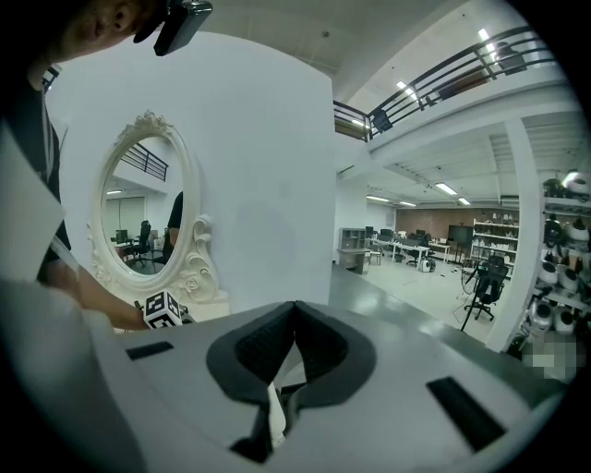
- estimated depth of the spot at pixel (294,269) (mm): 584
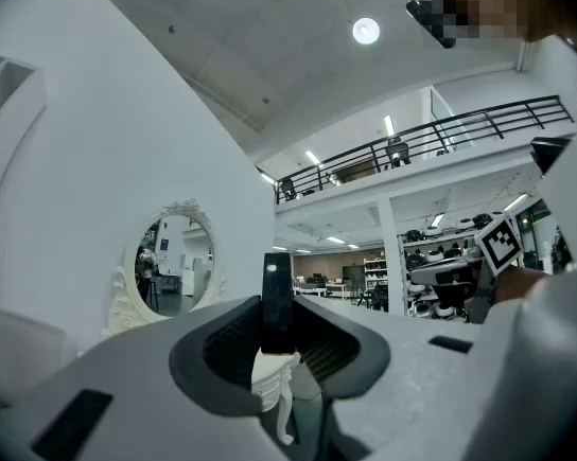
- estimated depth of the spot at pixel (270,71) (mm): 2965
